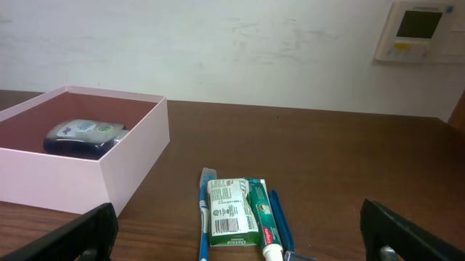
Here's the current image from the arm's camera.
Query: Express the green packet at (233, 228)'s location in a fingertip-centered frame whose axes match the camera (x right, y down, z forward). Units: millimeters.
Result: (3, 71, 159)
